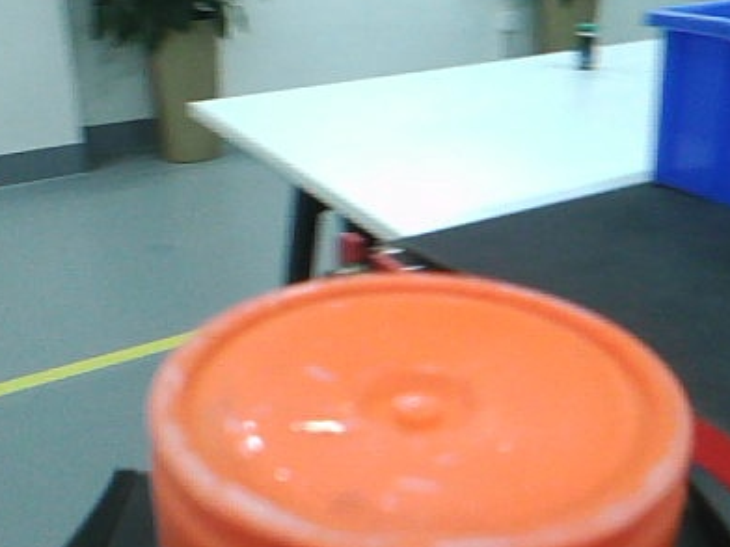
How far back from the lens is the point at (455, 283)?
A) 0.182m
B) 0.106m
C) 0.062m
B
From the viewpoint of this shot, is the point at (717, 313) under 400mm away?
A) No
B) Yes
A
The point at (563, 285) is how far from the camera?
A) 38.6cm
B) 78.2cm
B
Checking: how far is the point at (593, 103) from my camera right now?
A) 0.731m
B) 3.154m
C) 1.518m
C
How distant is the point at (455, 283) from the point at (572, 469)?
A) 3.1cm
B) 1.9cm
A
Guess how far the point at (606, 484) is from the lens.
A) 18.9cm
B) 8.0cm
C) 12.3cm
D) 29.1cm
B
